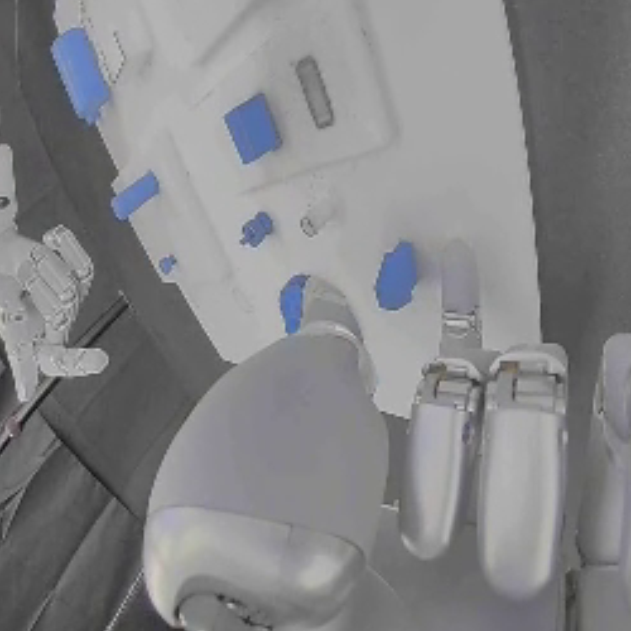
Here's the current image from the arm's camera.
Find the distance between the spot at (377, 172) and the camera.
14.7 centimeters
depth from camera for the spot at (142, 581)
104.2 centimeters
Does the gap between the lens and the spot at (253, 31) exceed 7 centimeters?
yes
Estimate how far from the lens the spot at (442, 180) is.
12.8 centimeters
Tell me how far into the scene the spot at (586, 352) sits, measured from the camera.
12.4 centimeters
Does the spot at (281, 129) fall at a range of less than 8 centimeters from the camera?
no
